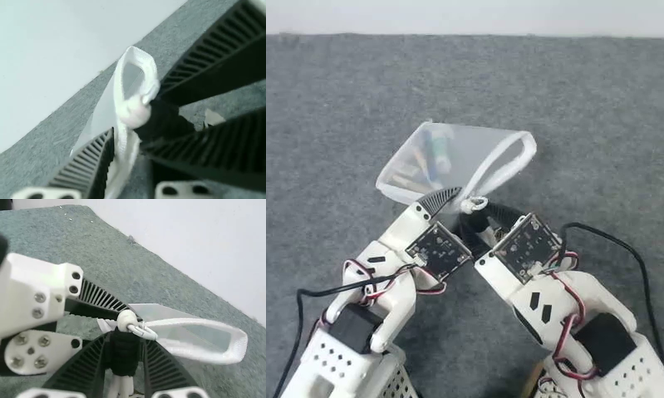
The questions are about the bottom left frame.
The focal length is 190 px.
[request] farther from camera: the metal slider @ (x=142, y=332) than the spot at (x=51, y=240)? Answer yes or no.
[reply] No.
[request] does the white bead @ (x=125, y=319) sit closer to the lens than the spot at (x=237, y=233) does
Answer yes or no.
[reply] Yes.
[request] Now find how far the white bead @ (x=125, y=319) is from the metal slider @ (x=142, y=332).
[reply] 0.013 metres.
